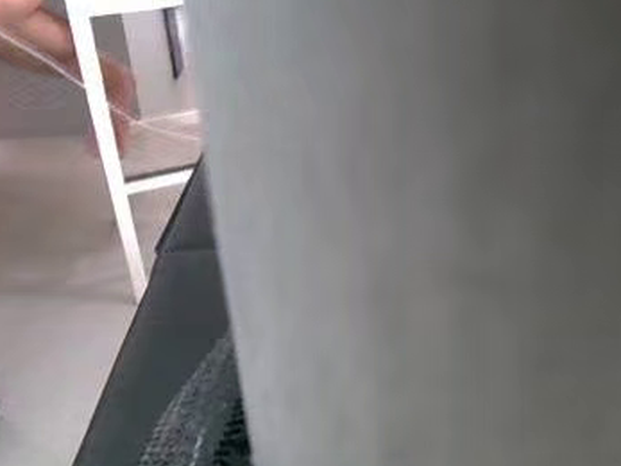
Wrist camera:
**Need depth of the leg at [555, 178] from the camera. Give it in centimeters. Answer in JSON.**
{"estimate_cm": 5}

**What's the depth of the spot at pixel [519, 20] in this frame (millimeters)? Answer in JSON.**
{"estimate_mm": 42}

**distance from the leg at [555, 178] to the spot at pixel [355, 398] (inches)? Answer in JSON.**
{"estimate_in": 1}

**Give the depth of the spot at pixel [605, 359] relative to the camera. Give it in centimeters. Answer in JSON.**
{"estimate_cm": 5}

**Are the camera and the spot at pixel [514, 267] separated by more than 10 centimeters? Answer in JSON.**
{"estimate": false}

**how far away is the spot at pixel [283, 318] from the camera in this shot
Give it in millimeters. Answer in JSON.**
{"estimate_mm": 59}

